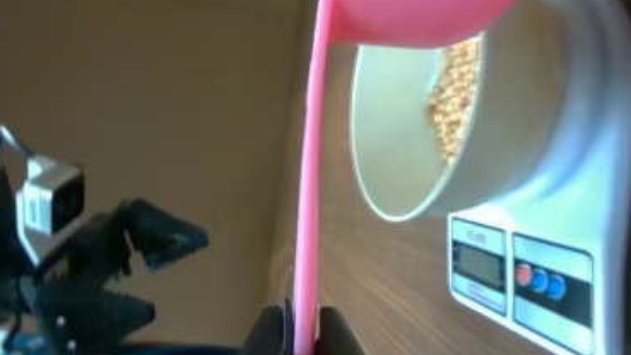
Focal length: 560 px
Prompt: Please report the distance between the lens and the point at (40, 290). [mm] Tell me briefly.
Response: The point at (40, 290) sits 377 millimeters from the camera.

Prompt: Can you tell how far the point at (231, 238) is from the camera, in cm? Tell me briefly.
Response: The camera is separated from the point at (231, 238) by 109.3 centimeters.

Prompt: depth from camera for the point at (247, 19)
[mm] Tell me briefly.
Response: Looking through the camera, the point at (247, 19) is about 1069 millimeters away.

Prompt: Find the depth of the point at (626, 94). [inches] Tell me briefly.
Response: The point at (626, 94) has a depth from the camera of 10.7 inches.

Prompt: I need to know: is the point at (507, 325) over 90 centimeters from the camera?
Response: No.

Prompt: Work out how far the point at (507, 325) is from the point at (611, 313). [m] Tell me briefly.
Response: Measured point to point, the point at (507, 325) and the point at (611, 313) are 0.086 meters apart.

